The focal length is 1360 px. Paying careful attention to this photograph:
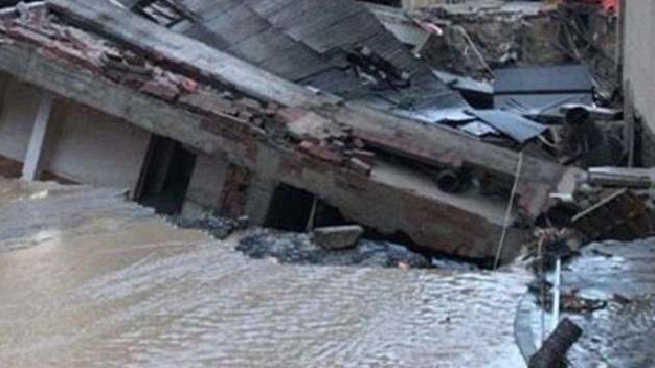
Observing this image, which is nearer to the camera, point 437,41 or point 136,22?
point 136,22

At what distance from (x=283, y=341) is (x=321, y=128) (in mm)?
5872

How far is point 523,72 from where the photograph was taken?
84.2 ft

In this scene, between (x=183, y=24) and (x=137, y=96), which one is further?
(x=183, y=24)

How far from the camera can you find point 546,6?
39.0 m

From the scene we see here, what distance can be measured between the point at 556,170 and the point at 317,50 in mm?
5717

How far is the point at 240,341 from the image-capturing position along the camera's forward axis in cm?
1030

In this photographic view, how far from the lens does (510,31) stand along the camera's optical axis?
35.6 metres

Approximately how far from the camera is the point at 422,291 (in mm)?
12086

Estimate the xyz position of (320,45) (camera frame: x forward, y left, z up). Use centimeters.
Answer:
(2045, 10, 209)

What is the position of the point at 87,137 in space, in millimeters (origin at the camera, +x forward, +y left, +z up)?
(17291, 3063, 593)

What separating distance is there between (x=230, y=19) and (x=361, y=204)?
5.89m

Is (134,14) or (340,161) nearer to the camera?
(340,161)

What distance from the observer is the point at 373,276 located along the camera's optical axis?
41.5 ft

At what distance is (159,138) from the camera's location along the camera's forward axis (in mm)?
16808

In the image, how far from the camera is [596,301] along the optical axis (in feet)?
34.6

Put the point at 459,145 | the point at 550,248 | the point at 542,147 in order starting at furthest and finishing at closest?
the point at 542,147, the point at 459,145, the point at 550,248

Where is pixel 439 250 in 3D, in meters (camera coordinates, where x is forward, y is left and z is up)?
(15.13, -1.24, -0.73)

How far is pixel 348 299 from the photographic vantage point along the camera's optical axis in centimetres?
1172

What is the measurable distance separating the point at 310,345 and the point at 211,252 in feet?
10.8

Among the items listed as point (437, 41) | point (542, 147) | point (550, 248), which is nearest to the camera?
point (550, 248)

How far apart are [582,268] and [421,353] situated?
2606 mm

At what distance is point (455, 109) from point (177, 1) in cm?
447
